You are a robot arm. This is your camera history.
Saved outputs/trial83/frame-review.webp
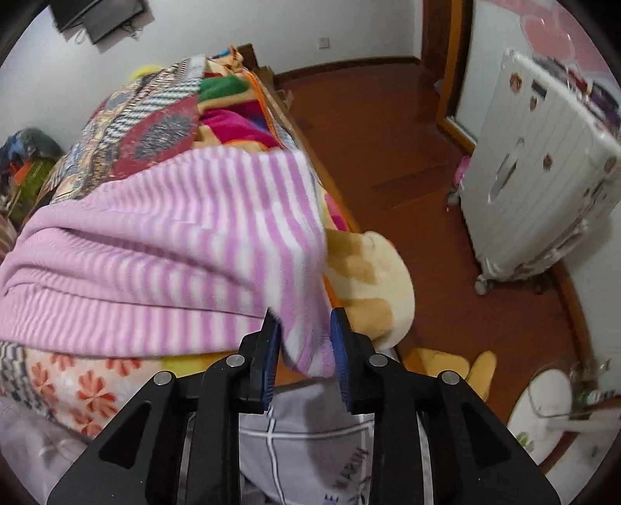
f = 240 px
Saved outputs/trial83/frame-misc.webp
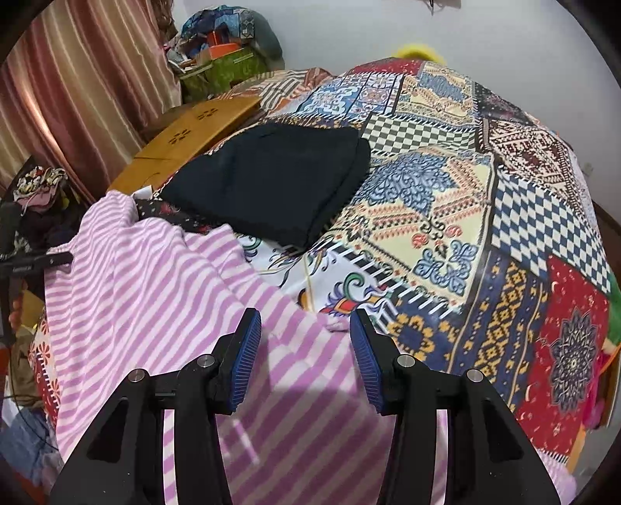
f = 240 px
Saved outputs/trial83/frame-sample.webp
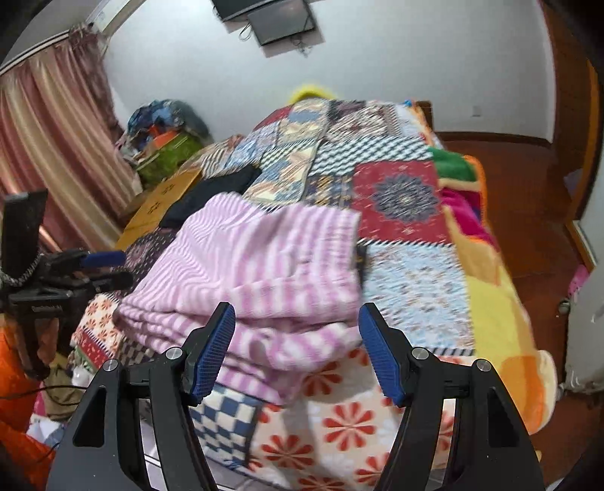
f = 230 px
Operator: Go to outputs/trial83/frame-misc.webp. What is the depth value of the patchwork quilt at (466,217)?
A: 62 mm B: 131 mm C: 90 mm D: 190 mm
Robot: D
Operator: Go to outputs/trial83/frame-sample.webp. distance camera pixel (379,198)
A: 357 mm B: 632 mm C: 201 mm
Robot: A
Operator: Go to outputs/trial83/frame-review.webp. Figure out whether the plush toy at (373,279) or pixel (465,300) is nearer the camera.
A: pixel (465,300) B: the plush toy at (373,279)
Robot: B
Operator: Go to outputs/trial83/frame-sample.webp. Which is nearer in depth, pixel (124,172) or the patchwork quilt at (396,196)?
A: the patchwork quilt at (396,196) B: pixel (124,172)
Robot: A
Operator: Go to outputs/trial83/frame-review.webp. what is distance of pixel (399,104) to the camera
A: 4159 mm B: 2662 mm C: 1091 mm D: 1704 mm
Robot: C
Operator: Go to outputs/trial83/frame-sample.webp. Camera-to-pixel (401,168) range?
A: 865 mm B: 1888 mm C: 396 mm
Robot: C
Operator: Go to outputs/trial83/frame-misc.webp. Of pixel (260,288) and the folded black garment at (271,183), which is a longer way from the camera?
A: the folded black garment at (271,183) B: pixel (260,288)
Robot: A
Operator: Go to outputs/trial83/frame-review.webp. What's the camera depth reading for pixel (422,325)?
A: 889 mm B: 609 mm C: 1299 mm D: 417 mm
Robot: B
